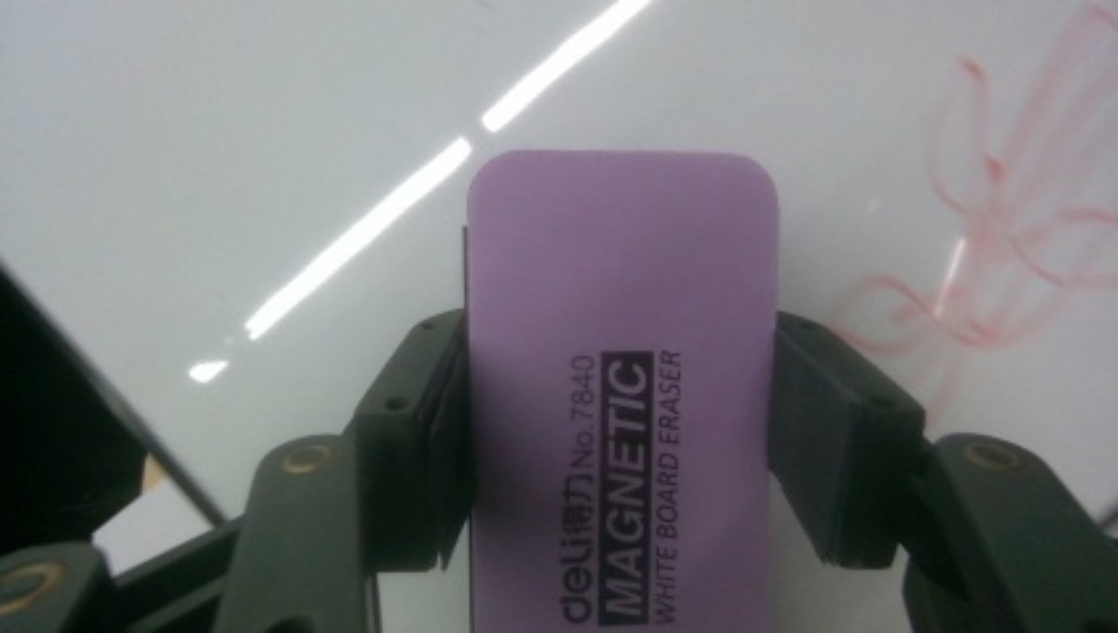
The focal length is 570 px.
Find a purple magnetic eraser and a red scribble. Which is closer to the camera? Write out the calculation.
Purple magnetic eraser: at (623, 299), depth ≈ 8.1 cm
Red scribble: at (1011, 183), depth ≈ 12.3 cm
Compare the depths: 8.1 < 12.3
Answer: purple magnetic eraser
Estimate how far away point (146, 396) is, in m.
0.114
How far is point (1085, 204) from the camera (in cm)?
12.5
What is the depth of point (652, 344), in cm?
8.1
